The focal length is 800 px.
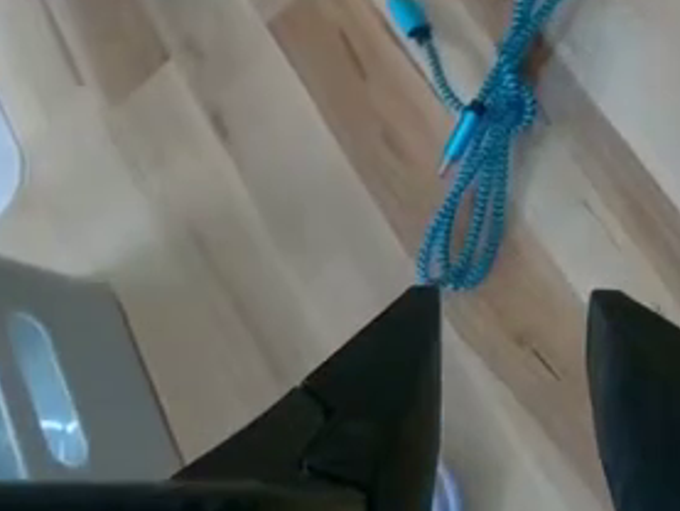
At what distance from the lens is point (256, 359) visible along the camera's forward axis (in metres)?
0.323

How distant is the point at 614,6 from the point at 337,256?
140mm

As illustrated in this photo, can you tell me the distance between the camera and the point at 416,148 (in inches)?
11.85

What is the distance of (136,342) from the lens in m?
0.352

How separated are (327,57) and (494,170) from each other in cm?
9.2

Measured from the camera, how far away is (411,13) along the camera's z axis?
299 mm

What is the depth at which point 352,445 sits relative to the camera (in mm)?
66

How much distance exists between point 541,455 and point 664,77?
136mm

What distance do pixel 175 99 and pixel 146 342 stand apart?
0.105 metres

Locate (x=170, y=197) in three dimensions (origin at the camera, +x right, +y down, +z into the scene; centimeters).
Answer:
(-7.1, -2.5, 35.2)

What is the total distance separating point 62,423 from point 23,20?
0.713ft

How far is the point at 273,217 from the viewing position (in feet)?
1.073

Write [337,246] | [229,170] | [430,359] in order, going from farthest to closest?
[229,170] > [337,246] > [430,359]

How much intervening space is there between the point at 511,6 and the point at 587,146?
0.063 meters

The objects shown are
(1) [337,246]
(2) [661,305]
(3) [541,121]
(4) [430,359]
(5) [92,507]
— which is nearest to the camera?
(5) [92,507]

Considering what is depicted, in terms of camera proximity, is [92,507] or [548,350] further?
[548,350]

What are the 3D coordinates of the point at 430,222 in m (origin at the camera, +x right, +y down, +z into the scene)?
(0.034, -0.012, 0.295)

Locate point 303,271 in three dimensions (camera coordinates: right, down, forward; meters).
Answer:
(-0.013, 0.006, 0.318)

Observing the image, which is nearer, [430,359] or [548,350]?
[430,359]

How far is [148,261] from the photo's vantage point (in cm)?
35.3

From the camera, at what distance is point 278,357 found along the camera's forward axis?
1.045ft

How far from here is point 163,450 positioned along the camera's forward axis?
1.073ft

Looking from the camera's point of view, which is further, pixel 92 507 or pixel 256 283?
pixel 256 283
